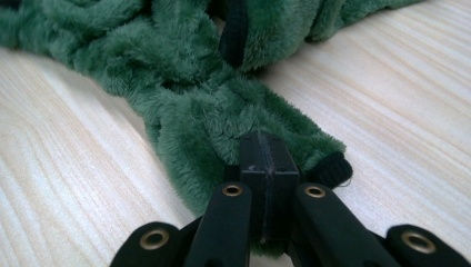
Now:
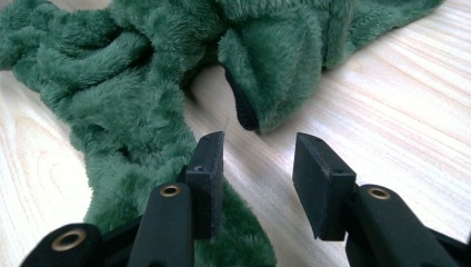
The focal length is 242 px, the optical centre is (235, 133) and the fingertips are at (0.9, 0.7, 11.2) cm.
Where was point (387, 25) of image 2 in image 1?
[379, 2]
